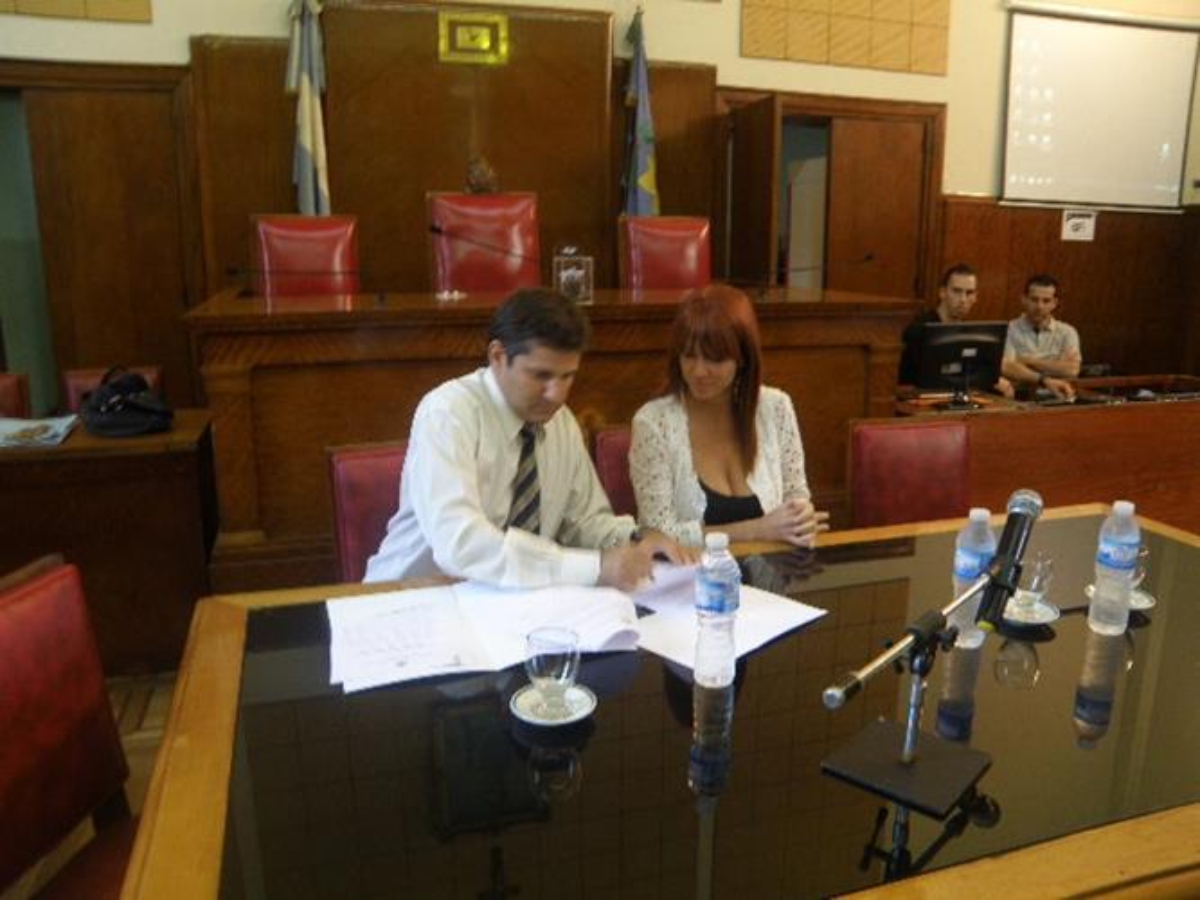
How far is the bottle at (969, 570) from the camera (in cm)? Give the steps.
Edges: (980, 507), (962, 648)
Physical size ≈ 22.3 cm
Size in the image = √((980 - 962)² + (648 - 507)²) = 142 px
Focal length ≈ 900 px
Distance from the camera = focal length × physical size / size in the image = 900 × 22.3 / 142 = 141.3 cm
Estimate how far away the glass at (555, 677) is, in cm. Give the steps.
Edges: (555, 626), (548, 717)
Physical size ≈ 12.2 cm
Size in the image = √((555 - 548)² + (717 - 626)²) = 91 px
Distance from the camera = focal length × physical size / size in the image = 900 × 12.2 / 91 = 120.7 cm
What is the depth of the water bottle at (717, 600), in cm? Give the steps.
Edges: (719, 531), (716, 689)
Physical size ≈ 21.9 cm
Size in the image = √((719 - 716)² + (689 - 531)²) = 158 px
Distance from the camera = focal length × physical size / size in the image = 900 × 21.9 / 158 = 124.7 cm
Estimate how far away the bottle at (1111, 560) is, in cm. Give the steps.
Edges: (1126, 501), (1104, 635)
Physical size ≈ 22.2 cm
Size in the image = √((1126 - 1104)² + (635 - 501)²) = 136 px
Distance from the camera = focal length × physical size / size in the image = 900 × 22.2 / 136 = 146.9 cm
